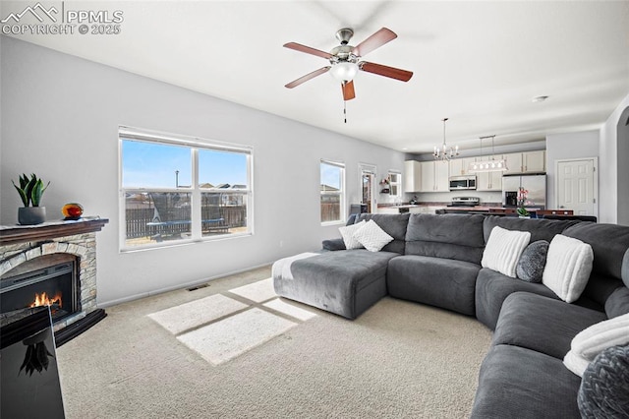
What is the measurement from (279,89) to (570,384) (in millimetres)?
3775

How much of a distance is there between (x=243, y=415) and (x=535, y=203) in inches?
314

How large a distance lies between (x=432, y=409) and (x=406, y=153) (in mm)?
8756

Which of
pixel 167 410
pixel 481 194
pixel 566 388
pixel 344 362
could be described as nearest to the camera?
pixel 566 388

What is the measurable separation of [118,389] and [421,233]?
322 centimetres

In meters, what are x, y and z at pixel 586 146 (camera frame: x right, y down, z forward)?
(6.21, -1.45, 6.30)

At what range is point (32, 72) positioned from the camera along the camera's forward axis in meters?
2.54

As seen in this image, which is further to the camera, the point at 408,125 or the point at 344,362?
the point at 408,125

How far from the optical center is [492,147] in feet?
25.8

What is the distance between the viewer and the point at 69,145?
9.03 feet

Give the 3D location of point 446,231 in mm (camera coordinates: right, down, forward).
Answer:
(1573, 263, 3283)

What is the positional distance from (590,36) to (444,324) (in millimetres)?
2950

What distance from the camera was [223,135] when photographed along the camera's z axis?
405 cm

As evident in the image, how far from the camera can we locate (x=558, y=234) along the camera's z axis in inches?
93.7

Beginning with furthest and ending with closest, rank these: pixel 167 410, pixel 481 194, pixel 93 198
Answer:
pixel 481 194
pixel 93 198
pixel 167 410

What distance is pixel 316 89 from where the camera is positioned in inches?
146

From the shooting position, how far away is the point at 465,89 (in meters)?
3.78

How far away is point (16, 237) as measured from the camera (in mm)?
2092

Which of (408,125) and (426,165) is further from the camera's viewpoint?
(426,165)

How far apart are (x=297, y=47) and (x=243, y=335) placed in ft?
7.80

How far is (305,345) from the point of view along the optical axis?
2.19 meters

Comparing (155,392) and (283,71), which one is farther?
(283,71)

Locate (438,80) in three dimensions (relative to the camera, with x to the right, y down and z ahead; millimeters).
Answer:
(1572, -1634, 3490)
